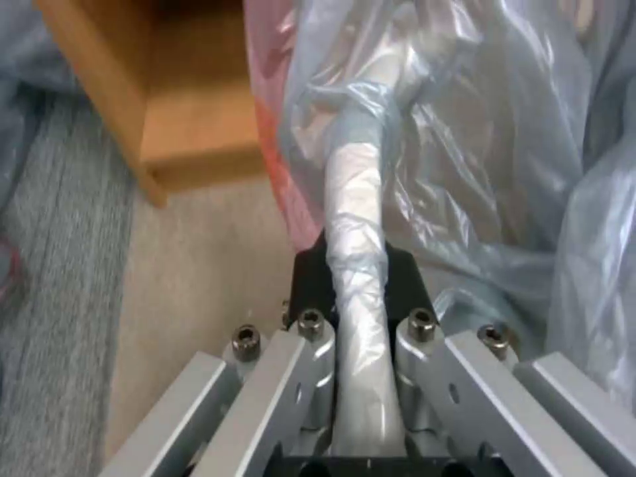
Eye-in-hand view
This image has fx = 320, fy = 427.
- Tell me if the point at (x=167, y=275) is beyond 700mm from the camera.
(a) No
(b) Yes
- a
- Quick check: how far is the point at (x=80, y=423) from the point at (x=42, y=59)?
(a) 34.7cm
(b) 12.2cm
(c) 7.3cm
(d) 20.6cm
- a
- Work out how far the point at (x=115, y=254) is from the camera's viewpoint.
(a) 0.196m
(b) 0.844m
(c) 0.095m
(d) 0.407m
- d
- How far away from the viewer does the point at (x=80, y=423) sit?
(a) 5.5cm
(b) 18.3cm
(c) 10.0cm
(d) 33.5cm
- d
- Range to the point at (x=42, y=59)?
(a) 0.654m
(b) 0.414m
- b
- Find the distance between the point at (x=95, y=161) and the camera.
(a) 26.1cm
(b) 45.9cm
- b
